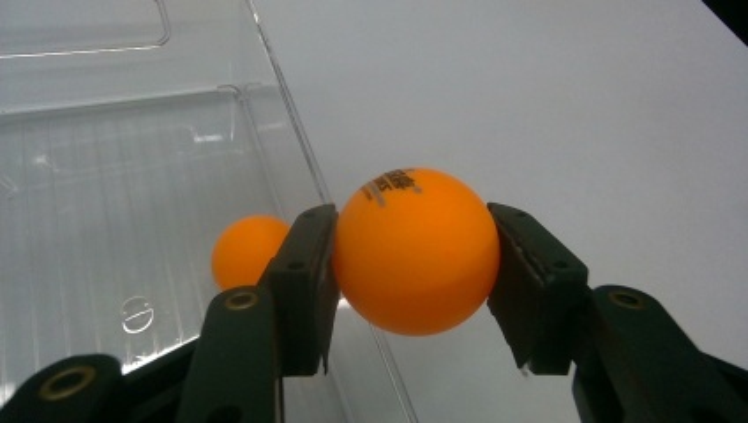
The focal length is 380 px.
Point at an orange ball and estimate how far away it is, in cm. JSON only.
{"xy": [417, 235], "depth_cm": 6.5}
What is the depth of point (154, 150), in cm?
20.9
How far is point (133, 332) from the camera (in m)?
0.169
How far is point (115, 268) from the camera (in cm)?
17.9
